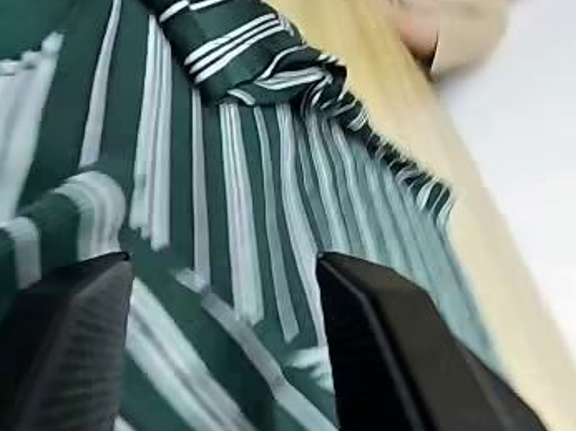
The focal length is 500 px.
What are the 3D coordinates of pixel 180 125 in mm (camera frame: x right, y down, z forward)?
(-39, -33, 180)

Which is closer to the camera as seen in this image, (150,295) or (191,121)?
(150,295)

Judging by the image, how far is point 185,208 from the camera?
0.159m

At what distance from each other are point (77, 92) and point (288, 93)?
0.146 meters

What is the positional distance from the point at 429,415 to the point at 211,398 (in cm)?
7.9

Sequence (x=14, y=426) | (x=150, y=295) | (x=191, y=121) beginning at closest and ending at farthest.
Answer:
1. (x=14, y=426)
2. (x=150, y=295)
3. (x=191, y=121)

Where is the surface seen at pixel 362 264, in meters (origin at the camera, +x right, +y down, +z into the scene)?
(0.013, 0.009, 0.092)

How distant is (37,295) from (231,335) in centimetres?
7.8

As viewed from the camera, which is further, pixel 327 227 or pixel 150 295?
pixel 327 227

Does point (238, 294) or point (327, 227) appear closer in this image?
point (238, 294)

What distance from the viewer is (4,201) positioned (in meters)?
0.105

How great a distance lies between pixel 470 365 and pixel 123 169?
0.108 m

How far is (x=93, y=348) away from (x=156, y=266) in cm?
5.9

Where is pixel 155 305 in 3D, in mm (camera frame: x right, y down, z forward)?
(-34, 23, 126)

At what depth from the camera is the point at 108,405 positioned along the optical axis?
0.270 feet

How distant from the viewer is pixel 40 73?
5.19 inches

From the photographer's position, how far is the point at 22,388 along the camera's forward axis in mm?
57

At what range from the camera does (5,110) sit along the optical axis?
0.382ft

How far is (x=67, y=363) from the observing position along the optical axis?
0.065 m

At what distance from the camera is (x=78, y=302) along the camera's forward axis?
7.1 centimetres

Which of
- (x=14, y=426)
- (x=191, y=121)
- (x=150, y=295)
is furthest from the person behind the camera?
(x=191, y=121)

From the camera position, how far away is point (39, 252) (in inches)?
4.02

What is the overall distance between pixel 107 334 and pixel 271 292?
0.333 ft
